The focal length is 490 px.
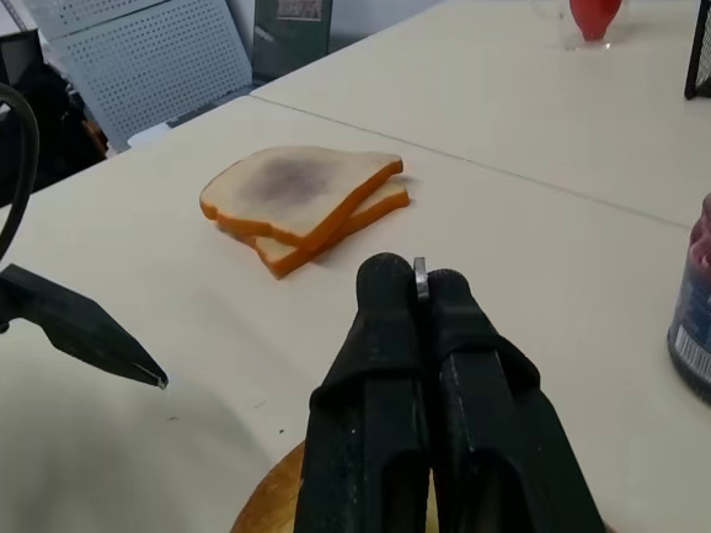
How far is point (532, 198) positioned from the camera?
0.31 metres

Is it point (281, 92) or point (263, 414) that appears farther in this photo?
point (281, 92)

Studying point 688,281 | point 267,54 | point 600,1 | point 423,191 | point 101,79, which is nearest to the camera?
point 688,281

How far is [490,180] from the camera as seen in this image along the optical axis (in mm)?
335

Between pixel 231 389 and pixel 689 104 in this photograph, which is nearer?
pixel 231 389

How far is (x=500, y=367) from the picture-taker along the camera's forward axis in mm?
67

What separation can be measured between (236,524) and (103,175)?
18.94 inches

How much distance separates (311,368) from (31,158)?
0.499ft

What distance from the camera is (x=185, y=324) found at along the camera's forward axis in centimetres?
29.3

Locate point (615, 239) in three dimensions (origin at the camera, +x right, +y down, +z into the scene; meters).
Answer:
(0.142, -0.015, 0.259)

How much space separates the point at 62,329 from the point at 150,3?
1466 mm

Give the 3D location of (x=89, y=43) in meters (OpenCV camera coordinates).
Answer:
(-0.724, -0.606, 1.300)

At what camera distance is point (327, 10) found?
930 mm

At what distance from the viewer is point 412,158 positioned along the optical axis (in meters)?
0.39

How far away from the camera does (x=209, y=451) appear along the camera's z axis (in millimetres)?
216

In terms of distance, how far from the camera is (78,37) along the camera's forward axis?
4.209 ft

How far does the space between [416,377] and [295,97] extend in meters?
0.57

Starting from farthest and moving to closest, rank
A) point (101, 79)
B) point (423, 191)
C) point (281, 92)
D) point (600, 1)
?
1. point (101, 79)
2. point (281, 92)
3. point (600, 1)
4. point (423, 191)

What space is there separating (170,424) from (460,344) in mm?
205

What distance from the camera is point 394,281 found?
0.298 feet

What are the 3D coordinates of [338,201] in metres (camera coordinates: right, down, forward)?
(-0.011, -0.042, 0.315)

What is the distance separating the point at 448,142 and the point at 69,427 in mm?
325
